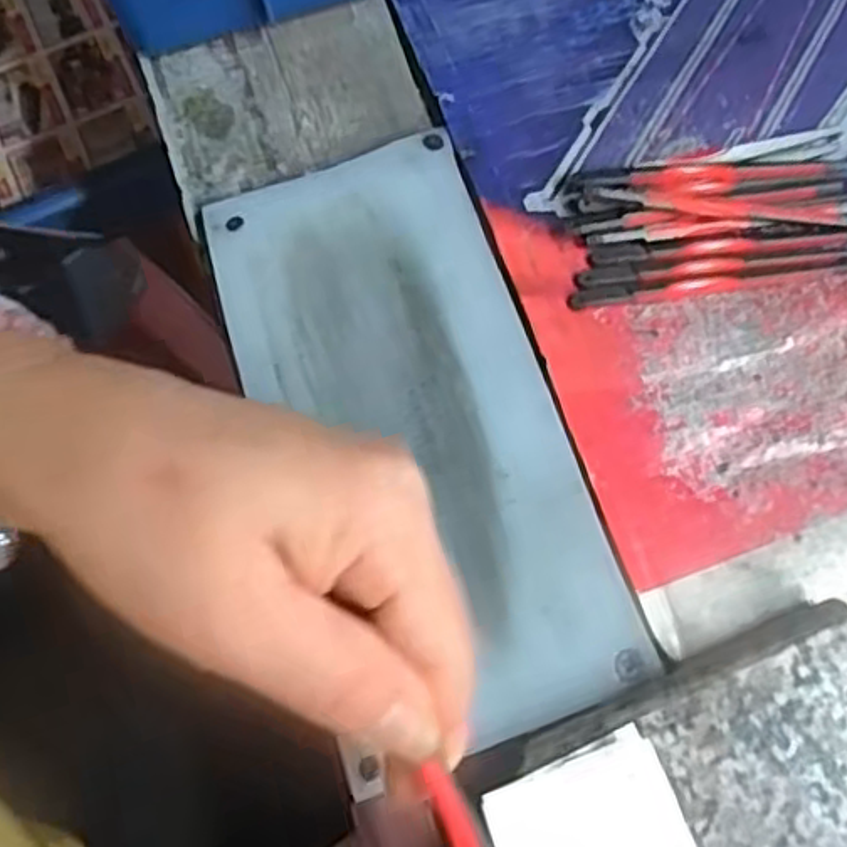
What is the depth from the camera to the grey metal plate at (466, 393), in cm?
30.8
